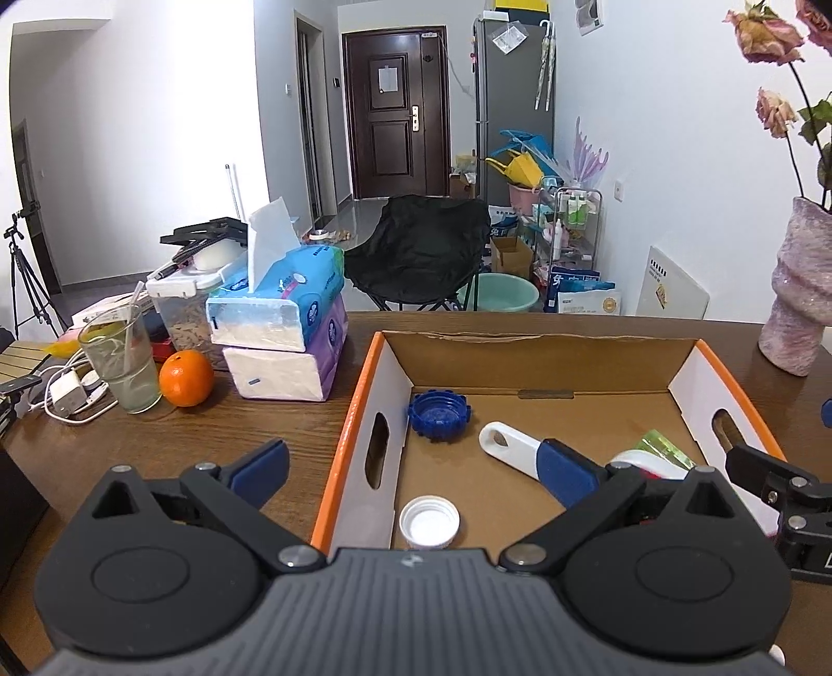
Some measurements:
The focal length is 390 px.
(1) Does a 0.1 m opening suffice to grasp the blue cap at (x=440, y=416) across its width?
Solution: Yes
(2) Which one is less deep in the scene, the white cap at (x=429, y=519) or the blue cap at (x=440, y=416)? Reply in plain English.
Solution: In this photo, of the white cap at (x=429, y=519) and the blue cap at (x=440, y=416), the one closer to the camera is the white cap.
